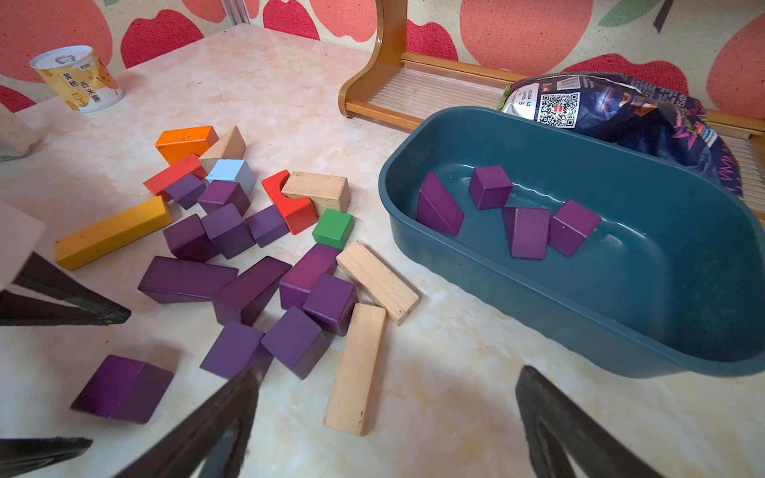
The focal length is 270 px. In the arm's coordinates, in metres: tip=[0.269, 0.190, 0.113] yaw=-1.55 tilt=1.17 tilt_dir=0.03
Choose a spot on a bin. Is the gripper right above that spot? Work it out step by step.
Bin: at (498, 302)
Going straight down, the gripper lands at: (389, 424)
Offset right in the picture ≈ 0.081 m
Offset up in the picture ≈ 0.069 m
Picture right, in the arm's axes = (cos(yaw), sin(yaw)) = (cos(-1.55), sin(-1.55)) = (0.021, -1.000)
Picture up, in the arm's axes = (-sin(yaw), cos(yaw)) = (1.000, 0.021)
Move = offset right × picture right + offset up × picture up = 0.081 × (0.021, -1.000) + 0.069 × (1.000, 0.021) = (0.071, -0.080) m
Goal = tip + move = (0.269, 0.190) + (0.071, -0.080) = (0.340, 0.110) m
Distance to move = √(0.071² + (-0.080)²) = 0.107 m
Lined up (within 0.02 m)? 0.107 ≥ 0.02, so no
